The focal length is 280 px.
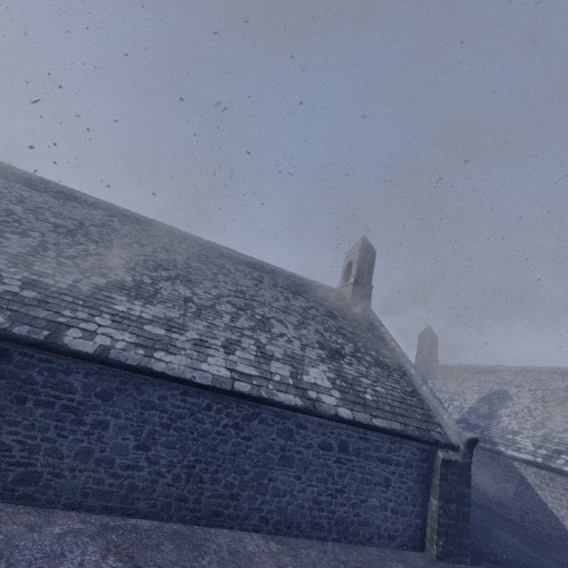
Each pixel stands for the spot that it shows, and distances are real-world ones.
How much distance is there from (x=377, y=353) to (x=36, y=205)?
14.5m

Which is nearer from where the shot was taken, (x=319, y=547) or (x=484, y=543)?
(x=319, y=547)

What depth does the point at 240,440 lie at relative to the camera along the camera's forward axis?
694 centimetres

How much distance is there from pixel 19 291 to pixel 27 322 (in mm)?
1162

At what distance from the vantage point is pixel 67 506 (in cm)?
559

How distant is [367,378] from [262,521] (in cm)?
528

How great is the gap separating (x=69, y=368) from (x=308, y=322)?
7.83 m

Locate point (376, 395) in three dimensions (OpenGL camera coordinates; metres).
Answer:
(3.05, -3.67, -9.35)

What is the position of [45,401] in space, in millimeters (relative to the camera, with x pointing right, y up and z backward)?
(-4903, -2420, -5844)

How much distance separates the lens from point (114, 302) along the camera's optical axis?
782cm

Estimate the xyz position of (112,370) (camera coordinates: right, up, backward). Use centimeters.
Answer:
(-386, -194, -638)

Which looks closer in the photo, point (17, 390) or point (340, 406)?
point (17, 390)

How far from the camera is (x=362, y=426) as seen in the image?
795 cm

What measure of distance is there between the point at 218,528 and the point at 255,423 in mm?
2234

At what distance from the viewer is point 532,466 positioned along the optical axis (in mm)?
14055

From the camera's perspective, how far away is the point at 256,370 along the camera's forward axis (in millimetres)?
7938

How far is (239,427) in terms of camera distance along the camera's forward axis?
7.00m

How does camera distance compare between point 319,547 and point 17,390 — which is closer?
point 17,390

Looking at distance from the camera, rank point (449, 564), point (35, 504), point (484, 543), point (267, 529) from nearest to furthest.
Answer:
1. point (35, 504)
2. point (267, 529)
3. point (449, 564)
4. point (484, 543)

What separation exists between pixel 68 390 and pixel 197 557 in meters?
4.15

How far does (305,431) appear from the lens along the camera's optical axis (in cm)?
754

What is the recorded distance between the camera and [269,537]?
21.5 ft

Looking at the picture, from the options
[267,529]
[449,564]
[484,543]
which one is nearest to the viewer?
[267,529]
